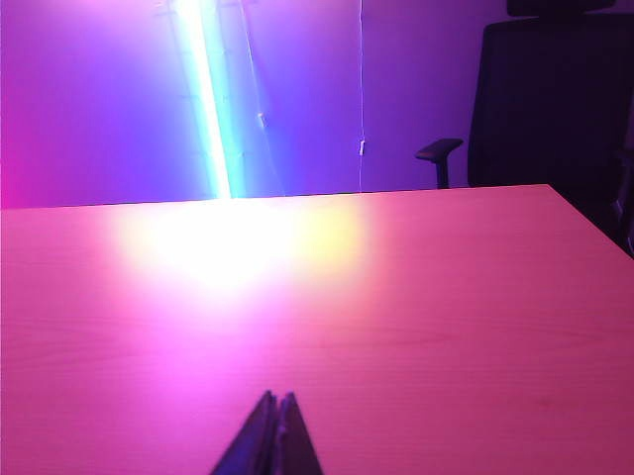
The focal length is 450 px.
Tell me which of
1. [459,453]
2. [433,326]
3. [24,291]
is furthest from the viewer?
[24,291]

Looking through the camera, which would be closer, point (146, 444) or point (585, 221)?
point (146, 444)

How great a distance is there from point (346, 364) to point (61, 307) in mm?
316

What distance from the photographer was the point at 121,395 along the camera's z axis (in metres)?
0.348

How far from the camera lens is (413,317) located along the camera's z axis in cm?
41.1

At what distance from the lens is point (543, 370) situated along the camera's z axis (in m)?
0.337

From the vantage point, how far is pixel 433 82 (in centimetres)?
171.3

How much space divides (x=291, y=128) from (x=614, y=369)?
5.408 feet

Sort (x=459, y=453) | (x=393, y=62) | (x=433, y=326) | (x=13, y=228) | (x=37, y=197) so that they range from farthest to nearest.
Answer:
(x=37, y=197) > (x=393, y=62) > (x=13, y=228) > (x=433, y=326) > (x=459, y=453)

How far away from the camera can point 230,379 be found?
1.166 feet

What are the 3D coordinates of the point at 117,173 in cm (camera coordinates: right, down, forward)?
(-91.3, -27.8, 201.3)

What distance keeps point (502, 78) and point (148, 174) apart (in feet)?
4.845

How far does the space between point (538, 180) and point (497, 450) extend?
135.5 cm

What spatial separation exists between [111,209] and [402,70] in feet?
4.266

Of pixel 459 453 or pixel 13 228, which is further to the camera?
pixel 13 228

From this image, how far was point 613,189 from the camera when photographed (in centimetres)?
135.2

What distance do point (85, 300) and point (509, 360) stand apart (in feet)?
1.382

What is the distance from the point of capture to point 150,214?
2.343 ft

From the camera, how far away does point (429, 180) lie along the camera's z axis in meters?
1.868

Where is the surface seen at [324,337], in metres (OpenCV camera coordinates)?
(0.002, 0.089, 0.394)

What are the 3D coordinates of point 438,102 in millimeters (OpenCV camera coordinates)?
(445, -515, 1739)

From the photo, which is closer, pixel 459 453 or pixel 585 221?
pixel 459 453

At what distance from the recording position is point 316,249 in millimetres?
551
